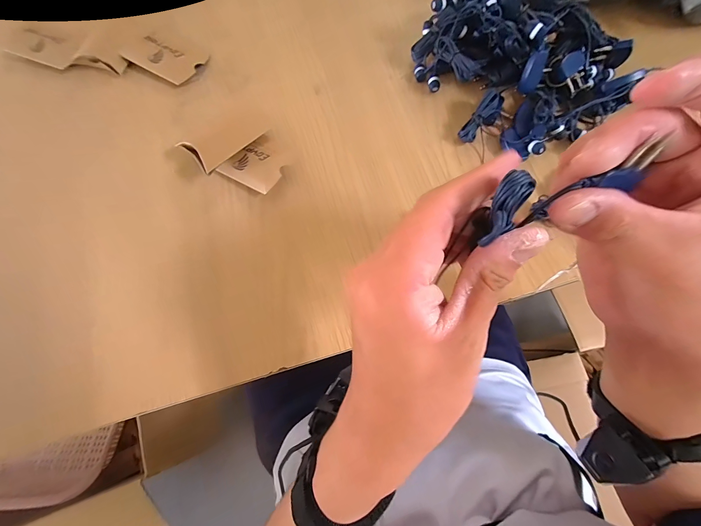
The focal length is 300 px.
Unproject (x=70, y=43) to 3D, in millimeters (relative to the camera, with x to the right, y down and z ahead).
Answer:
(-314, -246, 341)

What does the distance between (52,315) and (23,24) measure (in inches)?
13.61

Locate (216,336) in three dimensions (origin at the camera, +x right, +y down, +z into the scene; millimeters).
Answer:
(-117, 64, 265)

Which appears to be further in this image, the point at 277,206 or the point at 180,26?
the point at 180,26

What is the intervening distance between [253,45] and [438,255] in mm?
366

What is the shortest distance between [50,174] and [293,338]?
0.296 m

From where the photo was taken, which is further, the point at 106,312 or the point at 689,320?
the point at 106,312

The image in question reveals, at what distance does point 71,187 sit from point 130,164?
0.058m

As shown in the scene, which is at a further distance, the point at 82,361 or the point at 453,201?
the point at 82,361

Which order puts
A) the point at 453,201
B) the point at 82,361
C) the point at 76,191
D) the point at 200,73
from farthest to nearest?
1. the point at 200,73
2. the point at 76,191
3. the point at 82,361
4. the point at 453,201

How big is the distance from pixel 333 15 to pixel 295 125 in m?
0.174

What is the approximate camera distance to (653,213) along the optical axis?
13.1 centimetres

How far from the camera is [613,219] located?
0.129 meters

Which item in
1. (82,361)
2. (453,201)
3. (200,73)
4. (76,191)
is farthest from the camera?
(200,73)

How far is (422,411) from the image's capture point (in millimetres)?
133

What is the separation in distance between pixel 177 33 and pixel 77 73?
0.389 feet

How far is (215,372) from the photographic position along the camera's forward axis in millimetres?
254

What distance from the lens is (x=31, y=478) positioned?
667 millimetres

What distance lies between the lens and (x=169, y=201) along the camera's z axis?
302mm

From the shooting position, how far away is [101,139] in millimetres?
314

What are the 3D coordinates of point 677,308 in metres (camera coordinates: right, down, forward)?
(0.150, 0.021, 0.139)

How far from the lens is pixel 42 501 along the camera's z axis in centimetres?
60.9

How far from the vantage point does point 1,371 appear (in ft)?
0.824
